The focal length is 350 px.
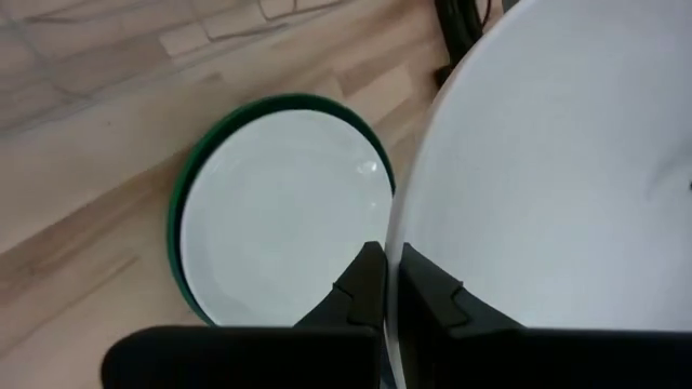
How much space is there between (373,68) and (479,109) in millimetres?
361

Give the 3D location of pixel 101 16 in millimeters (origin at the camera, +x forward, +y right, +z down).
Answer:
(268, -192, -140)

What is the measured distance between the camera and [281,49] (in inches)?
14.40

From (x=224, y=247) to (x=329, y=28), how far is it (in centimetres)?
27.2

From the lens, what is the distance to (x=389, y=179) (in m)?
0.409

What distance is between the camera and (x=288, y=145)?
1.051 feet

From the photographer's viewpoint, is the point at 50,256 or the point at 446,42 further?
the point at 446,42

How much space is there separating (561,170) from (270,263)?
261mm

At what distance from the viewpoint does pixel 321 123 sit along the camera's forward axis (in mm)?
332

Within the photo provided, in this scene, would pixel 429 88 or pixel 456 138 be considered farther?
pixel 429 88

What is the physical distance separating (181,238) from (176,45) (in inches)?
6.62

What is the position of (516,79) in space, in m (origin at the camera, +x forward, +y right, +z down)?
(0.114, 0.055, -0.039)

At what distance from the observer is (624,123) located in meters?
0.134

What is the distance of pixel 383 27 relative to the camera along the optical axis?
451 millimetres

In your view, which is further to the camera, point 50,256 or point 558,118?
point 50,256

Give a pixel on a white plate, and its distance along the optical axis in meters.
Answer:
(282, 217), 0.333 meters

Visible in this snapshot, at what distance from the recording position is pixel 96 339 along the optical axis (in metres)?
0.285

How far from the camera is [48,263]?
0.261 m
